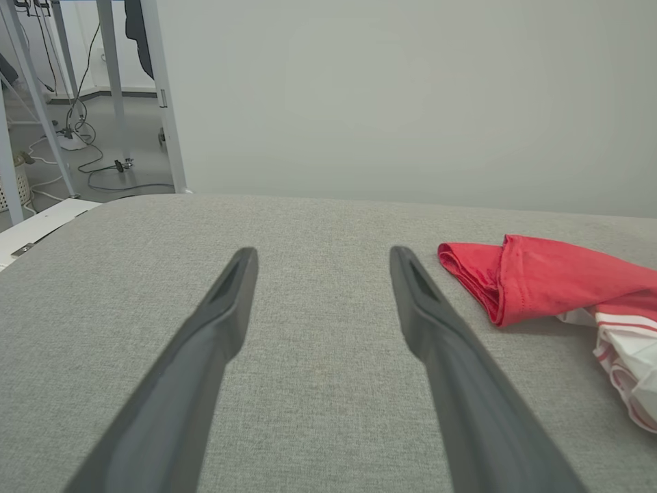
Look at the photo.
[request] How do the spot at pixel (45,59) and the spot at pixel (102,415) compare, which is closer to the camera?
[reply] the spot at pixel (102,415)
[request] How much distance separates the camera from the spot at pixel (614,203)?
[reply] about 68.6 cm
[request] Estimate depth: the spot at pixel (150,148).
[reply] about 168.3 cm
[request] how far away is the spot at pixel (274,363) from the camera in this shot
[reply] about 23.4 cm
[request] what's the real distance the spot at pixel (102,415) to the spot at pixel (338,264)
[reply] about 21.6 cm
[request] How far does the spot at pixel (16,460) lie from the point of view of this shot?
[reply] about 17.3 cm
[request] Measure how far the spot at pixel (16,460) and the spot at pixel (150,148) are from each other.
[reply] about 180.8 cm
